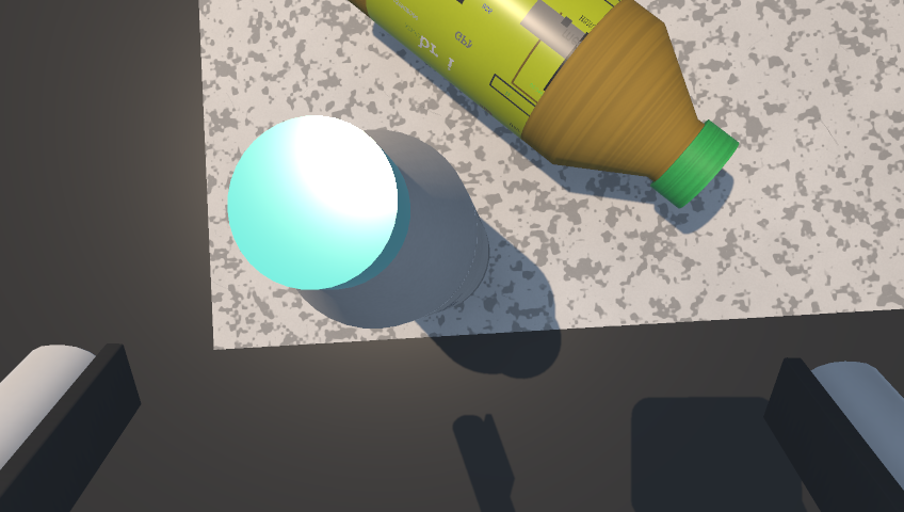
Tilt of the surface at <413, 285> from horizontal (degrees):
69
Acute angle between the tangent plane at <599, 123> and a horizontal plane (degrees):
45
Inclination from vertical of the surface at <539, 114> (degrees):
37
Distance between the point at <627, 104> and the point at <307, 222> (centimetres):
13.1
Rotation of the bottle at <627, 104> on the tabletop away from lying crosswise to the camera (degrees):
40
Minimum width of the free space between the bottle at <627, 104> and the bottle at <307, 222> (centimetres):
3.1
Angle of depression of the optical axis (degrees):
84
